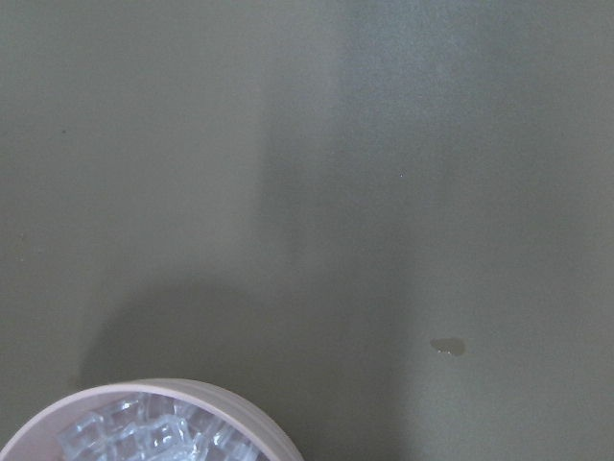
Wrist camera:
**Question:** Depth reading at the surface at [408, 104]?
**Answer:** That's 30.1 cm.

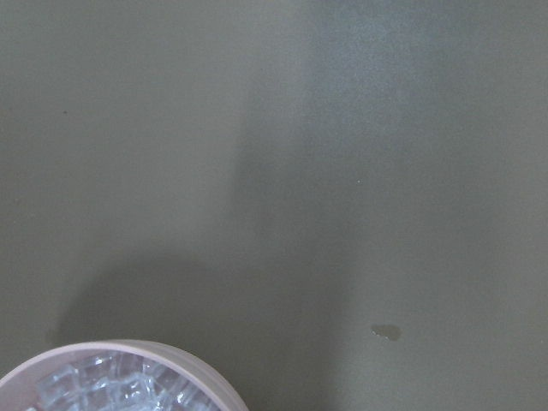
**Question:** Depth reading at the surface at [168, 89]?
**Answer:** That's 33.9 cm.

